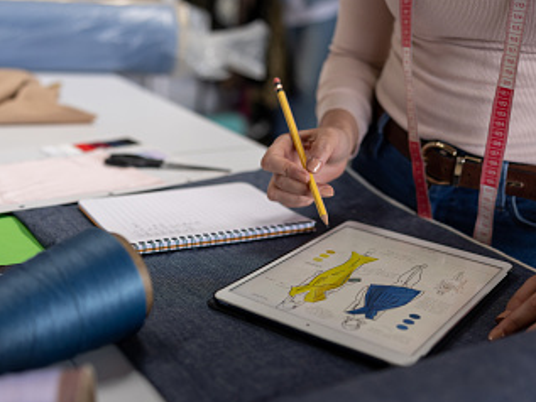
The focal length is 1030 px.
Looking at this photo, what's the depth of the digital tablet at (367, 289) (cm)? 88.5 centimeters
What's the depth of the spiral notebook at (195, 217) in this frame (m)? 1.043 meters
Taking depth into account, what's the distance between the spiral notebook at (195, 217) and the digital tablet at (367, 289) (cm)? 22.7 centimeters
